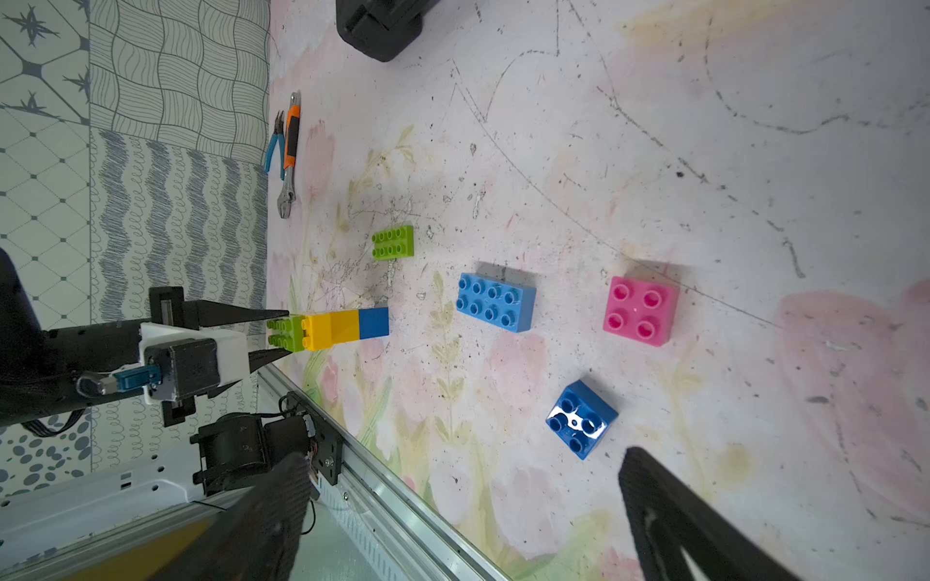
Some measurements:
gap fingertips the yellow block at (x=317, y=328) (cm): 26
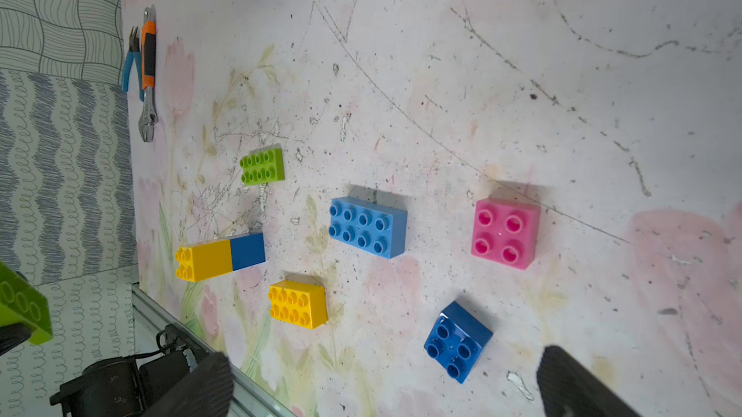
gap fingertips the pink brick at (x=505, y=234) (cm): 12
